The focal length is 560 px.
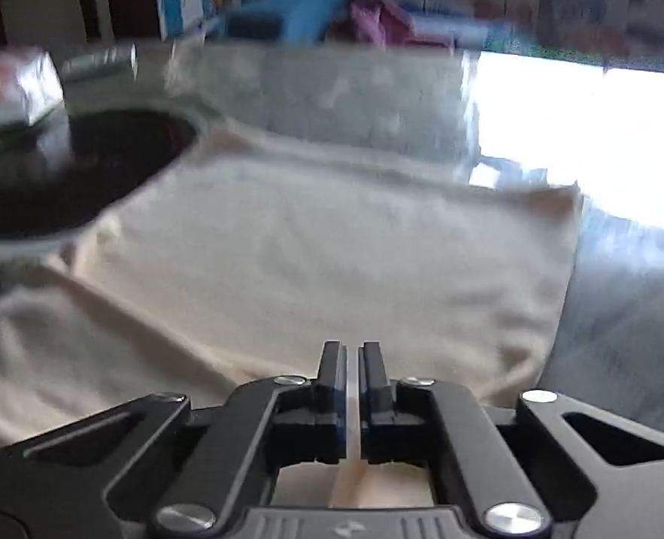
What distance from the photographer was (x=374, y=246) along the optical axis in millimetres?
318

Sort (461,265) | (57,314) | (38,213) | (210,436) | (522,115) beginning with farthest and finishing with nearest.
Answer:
(522,115) → (38,213) → (461,265) → (57,314) → (210,436)

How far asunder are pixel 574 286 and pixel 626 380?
7.0 cm

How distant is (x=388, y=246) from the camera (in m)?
0.317

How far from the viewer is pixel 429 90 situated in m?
0.528

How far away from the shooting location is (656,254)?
12.06 inches

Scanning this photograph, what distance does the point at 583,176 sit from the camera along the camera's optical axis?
15.17 inches

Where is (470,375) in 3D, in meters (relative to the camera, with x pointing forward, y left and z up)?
(0.238, -0.060, -0.047)

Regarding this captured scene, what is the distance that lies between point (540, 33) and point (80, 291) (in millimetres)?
1758

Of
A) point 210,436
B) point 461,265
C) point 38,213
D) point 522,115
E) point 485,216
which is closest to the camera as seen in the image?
point 210,436

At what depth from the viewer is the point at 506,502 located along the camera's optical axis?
62 mm

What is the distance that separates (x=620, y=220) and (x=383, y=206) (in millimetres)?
160

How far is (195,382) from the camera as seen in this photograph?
0.786 feet

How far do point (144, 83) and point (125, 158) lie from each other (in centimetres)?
20.0

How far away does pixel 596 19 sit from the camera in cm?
153.3

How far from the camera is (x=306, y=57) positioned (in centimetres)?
62.5

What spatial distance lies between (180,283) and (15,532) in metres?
0.252

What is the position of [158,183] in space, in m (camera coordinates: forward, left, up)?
(0.386, 0.125, 0.060)

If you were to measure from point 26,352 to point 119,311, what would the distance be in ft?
0.177

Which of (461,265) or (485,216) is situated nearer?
(461,265)

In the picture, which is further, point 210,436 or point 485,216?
point 485,216

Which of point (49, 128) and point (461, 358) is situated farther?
point (49, 128)

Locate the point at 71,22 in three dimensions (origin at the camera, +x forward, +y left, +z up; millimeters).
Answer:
(2313, 1276, 1160)
